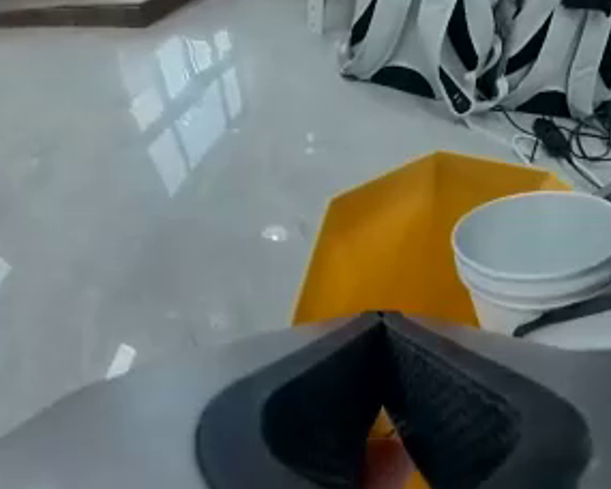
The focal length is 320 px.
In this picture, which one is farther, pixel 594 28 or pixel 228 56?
pixel 228 56

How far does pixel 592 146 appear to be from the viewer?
57.2 centimetres

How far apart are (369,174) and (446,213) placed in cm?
34.6

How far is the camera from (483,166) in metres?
0.202

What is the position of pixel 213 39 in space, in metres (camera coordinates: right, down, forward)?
(-0.328, -0.639, 0.916)

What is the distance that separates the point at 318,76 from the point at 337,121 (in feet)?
0.665

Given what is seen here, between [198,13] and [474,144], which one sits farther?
[198,13]

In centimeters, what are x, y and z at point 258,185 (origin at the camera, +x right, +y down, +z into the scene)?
(-8.5, -10.2, 57.4)

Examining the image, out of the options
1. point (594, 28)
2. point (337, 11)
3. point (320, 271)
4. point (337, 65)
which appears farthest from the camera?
point (337, 11)

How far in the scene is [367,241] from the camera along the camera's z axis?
214mm

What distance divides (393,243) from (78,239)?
0.550 meters

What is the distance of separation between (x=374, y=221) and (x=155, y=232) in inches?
17.25

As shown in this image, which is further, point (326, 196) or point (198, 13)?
point (198, 13)

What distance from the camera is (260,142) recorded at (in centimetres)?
63.2

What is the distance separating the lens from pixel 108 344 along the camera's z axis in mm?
444

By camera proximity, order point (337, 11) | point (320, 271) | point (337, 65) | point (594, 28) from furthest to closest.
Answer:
point (337, 11), point (337, 65), point (594, 28), point (320, 271)

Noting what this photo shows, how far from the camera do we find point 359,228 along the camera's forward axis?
0.670 feet

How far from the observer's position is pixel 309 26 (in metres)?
0.935

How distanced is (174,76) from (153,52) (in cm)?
21.2

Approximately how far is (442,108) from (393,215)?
1.959ft

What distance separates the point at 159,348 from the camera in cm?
43.8

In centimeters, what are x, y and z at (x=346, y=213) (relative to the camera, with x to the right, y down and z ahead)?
(2.4, -1.8, 19.3)

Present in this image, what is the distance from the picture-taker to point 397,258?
240 mm
